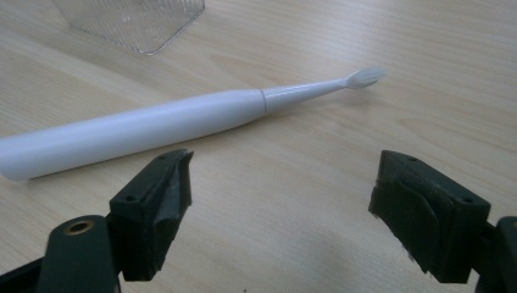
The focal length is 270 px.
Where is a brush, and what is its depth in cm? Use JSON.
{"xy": [151, 125], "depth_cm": 15.6}
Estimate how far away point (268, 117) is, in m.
0.177
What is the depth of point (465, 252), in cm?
6.6
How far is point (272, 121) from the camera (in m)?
0.176
